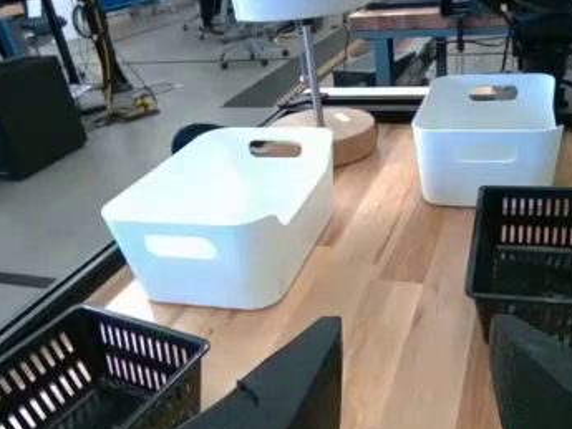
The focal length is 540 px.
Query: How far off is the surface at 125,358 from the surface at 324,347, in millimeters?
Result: 307 millimeters.
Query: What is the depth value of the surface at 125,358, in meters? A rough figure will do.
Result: 0.36 meters.
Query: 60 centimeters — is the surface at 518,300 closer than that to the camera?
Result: Yes.
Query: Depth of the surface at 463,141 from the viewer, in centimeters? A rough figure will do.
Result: 49 centimeters.
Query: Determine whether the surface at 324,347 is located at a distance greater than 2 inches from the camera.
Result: Yes.
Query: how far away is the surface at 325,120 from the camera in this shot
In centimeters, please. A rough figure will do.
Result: 72 centimeters.
